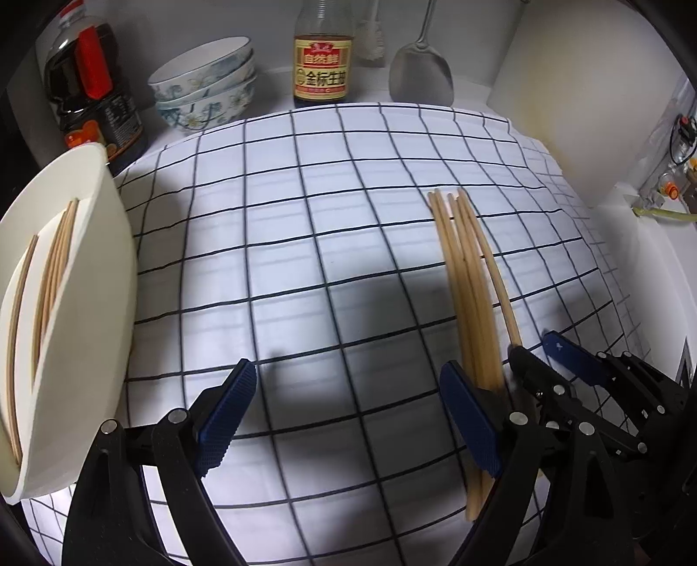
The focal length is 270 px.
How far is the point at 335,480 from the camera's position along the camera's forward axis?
11.2 centimetres

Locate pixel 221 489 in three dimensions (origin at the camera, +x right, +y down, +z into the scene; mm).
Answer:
(-67, 104, 100)

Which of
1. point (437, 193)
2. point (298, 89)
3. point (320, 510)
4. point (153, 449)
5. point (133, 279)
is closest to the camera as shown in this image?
point (153, 449)

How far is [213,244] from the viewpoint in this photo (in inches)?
6.59

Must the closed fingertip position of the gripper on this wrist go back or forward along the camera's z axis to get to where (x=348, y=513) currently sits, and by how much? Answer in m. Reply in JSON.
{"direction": "back", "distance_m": 0.027}

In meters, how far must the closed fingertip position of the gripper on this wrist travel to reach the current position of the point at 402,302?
0.053

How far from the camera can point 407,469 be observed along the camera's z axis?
116 mm

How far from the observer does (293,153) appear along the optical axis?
0.695 feet

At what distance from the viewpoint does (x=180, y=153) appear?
0.197 metres

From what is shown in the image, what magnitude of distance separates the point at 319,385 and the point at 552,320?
7.11 inches

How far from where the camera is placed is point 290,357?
0.140 metres

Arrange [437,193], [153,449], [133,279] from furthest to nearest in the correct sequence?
[437,193] → [133,279] → [153,449]

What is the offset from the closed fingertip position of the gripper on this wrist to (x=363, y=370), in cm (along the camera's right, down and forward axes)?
(0.9, 0.8, 1.0)

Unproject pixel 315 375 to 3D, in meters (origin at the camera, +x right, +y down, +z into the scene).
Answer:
(-0.018, 0.045, 0.137)

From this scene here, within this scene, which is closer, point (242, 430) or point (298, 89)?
point (242, 430)

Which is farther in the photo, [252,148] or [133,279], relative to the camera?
[252,148]

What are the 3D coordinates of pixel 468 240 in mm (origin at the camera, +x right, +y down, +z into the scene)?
(92, -39, 187)

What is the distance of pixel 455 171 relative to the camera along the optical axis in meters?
0.229

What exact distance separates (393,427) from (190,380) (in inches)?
4.52

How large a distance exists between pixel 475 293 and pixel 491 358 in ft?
0.149

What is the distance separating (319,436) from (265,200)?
0.166 meters

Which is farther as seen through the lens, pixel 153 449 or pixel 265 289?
pixel 265 289

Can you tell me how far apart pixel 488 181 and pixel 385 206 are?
12.6 centimetres

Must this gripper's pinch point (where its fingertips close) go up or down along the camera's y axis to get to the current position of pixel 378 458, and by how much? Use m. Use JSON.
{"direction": "down", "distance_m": 0.052}

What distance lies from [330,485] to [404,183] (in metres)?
0.222

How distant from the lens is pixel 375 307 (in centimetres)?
15.8

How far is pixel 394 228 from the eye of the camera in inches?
7.35
